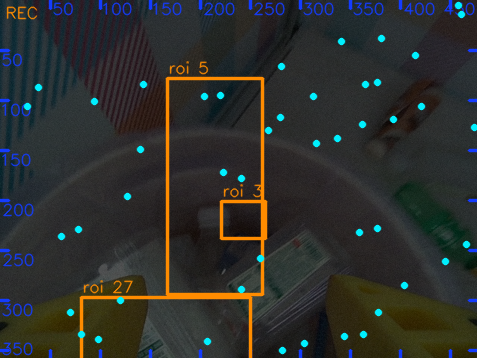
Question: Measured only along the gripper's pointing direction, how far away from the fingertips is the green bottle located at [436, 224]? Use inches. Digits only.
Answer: 10.7

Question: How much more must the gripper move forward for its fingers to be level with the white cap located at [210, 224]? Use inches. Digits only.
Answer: 6.7

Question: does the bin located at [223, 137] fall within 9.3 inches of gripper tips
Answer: yes

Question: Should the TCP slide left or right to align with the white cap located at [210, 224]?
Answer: left

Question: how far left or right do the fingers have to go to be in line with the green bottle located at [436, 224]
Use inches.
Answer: 11.3 to the right

